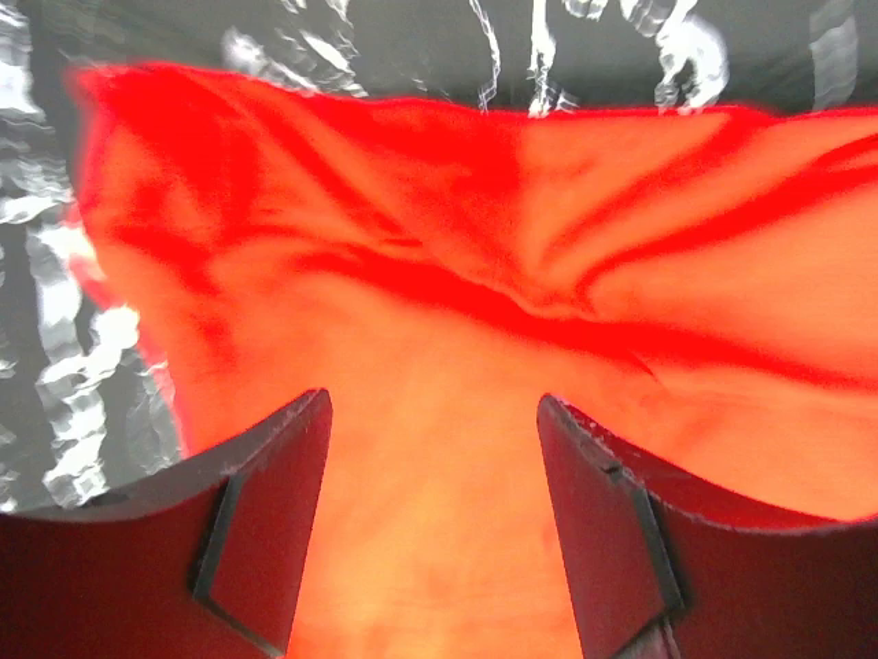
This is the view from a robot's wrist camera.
Question: Tell me the distance from the viewpoint to the red cloth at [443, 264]. Use a full sentence.
Answer: The camera sees the red cloth at a depth of 215 mm.

